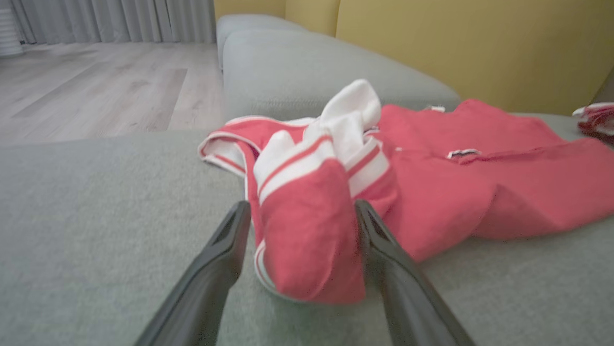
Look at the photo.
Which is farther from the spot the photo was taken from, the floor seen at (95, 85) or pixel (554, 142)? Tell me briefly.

Probably the floor seen at (95, 85).

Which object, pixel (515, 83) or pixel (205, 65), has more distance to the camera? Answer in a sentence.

Pixel (205, 65) is farther.

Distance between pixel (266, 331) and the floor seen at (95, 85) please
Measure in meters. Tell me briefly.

About 1.97 m apart.

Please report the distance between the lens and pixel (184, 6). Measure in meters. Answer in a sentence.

Pixel (184, 6) sits about 2.83 m away.

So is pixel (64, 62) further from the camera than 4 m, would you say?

No

